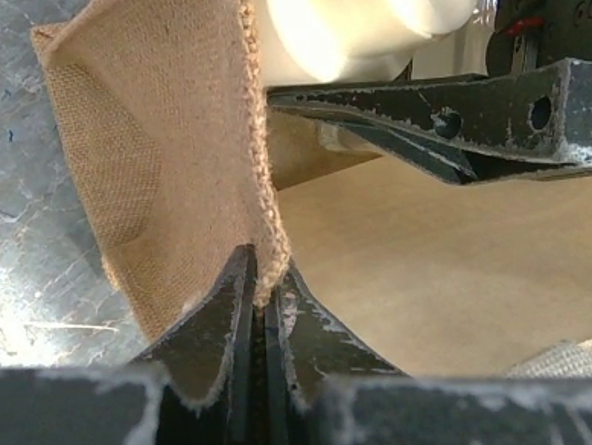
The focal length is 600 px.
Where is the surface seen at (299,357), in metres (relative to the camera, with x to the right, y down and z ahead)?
(0.000, 0.018, 0.081)

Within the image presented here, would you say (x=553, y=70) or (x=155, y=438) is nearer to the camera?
(x=155, y=438)

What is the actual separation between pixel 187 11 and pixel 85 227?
22.1 centimetres

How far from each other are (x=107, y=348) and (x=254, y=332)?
0.926 ft

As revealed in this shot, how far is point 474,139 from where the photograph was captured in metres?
0.16

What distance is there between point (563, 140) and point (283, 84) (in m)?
0.11

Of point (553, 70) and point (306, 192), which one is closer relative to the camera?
point (553, 70)

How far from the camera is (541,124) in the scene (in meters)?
0.14

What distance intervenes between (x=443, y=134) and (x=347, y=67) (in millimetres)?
45

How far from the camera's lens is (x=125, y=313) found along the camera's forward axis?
13.90 inches

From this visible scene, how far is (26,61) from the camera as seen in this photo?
31.4 cm

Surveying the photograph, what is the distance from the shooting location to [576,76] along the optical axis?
129 millimetres

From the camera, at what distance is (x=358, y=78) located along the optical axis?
0.20 m

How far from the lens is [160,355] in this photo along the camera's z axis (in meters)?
0.08

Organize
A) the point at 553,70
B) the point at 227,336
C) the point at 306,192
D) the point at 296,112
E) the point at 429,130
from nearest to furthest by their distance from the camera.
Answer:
the point at 227,336
the point at 553,70
the point at 429,130
the point at 296,112
the point at 306,192

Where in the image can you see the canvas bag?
(177,69)

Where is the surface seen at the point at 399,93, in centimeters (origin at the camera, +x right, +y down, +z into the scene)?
(3.1, -3.9, 17.9)

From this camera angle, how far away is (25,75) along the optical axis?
31.5 cm
